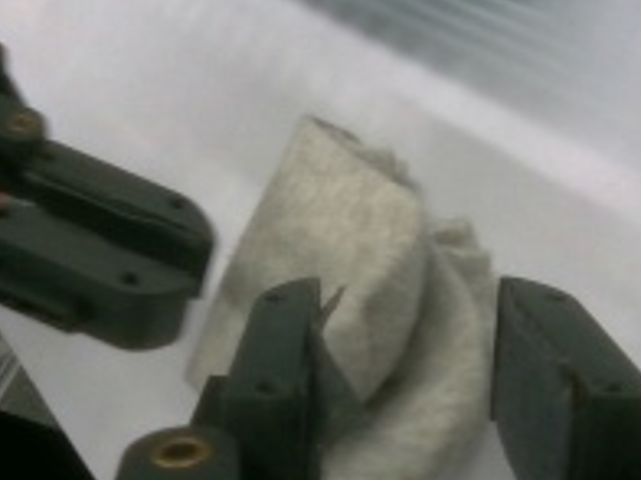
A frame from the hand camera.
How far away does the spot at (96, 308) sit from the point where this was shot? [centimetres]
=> 13.4 cm.
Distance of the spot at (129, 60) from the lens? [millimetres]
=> 285 mm.
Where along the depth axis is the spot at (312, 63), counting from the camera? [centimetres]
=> 23.0 cm.
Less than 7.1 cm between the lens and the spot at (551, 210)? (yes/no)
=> No.
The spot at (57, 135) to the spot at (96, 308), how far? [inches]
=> 7.2 in.
